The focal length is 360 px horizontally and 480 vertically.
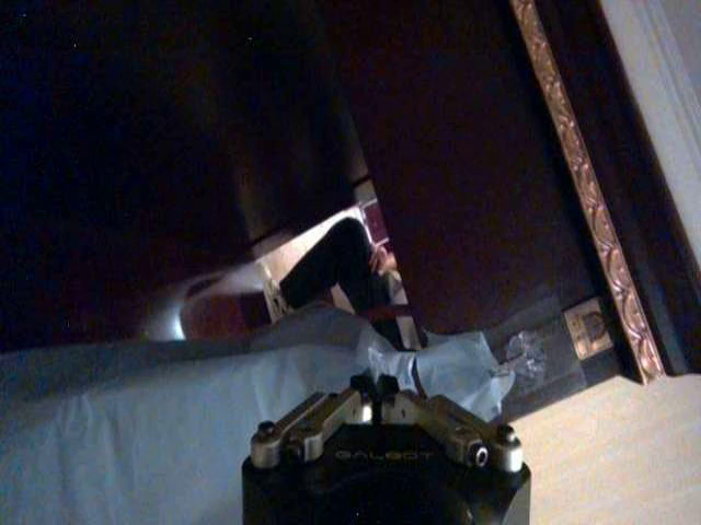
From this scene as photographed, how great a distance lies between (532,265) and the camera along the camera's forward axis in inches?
11.88

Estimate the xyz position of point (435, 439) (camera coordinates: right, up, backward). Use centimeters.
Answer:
(3.2, -5.0, -13.9)

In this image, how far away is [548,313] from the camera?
0.944 ft

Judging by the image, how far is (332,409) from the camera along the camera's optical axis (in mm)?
149

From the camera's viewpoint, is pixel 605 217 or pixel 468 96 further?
pixel 468 96

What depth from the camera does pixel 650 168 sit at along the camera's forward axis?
0.230m

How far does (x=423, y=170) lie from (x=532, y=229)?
4.23 inches

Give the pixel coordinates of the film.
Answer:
[376,386]

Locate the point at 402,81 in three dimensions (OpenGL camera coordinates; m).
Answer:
(0.050, 0.147, -0.374)

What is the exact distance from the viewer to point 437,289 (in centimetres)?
32.0

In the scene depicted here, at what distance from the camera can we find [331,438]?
0.140m

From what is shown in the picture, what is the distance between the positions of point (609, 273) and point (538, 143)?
112 millimetres

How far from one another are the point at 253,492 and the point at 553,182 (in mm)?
306

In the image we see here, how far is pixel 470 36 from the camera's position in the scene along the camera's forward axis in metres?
0.357

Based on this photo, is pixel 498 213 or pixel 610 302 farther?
pixel 498 213

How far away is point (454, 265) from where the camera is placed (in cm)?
31.9

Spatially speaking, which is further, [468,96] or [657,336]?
[468,96]

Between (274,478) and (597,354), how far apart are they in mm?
237
